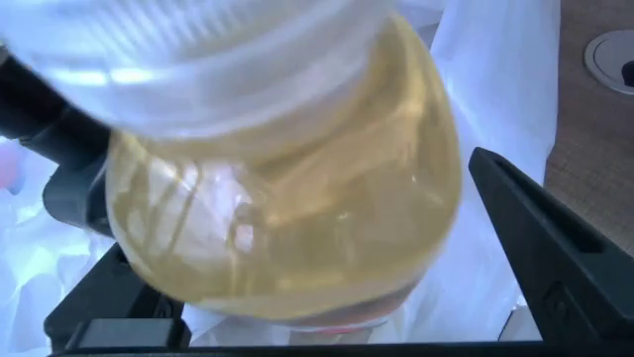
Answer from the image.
- farther object (the surface at (524, 83) | the surface at (631, 168)): the surface at (631, 168)
- estimated depth of the surface at (582, 95): 20.4 cm
- depth offset the surface at (601, 130) relative to the surface at (438, 290): 6.1 cm
- the surface at (560, 193) depth estimate: 17.3 cm
- depth to the surface at (496, 288): 11.5 cm
